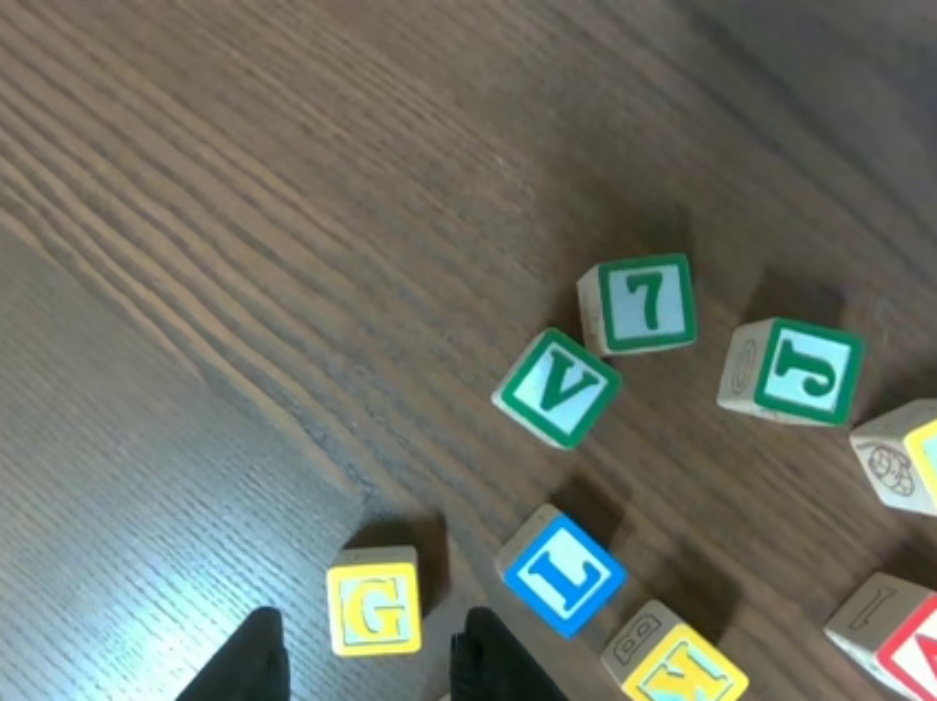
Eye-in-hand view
Query: If a conveyor moved the green-lettered cube @ <557, 392> sideways until it reached the gripper, would it carry the green-lettered cube @ <557, 392> right or left in the camera image?
Result: Left
Query: To bring the yellow-faced cube @ <375, 603> toward the green-lettered cube @ <557, 392>, should the gripper drag it rightward in the image?
Result: Yes
Query: If the arm adds an item to the right end of the row formed by the blue-edged block @ <561, 572> and the yellow-faced cube @ <375, 603>, which one does it go next to, the blue-edged block @ <561, 572> or the yellow-faced cube @ <375, 603>?
Result: The blue-edged block
Query: In a coordinate system for this image where y increases upward, would the blue-edged block @ <561, 572> get a lower y value than the green-lettered cube @ <557, 392>?
Result: Yes
